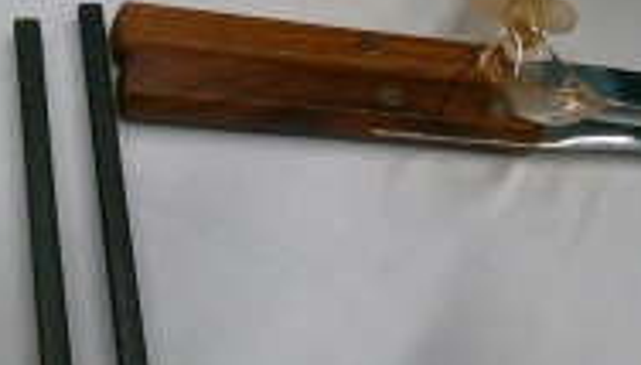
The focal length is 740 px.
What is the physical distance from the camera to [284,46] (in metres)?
0.177

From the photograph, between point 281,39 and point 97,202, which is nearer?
point 97,202

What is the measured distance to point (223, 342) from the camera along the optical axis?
0.138 metres

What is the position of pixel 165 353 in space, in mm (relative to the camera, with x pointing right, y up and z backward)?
(-29, -31, -134)

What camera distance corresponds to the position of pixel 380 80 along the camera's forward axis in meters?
0.177

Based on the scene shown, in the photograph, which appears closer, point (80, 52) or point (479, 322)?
point (479, 322)

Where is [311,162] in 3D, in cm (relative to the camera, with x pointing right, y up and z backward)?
(-0.2, 0.5, -17.0)

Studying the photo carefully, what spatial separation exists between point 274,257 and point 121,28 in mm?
65

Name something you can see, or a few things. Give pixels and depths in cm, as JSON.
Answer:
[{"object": "knife", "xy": [311, 52], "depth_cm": 17.7}]

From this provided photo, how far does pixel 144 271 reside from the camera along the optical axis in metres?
0.143

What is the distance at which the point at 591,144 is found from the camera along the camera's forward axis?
0.609ft

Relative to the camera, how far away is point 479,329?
15.3 centimetres

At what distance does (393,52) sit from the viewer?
0.600 ft

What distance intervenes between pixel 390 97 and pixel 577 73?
0.190ft

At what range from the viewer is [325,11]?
205mm
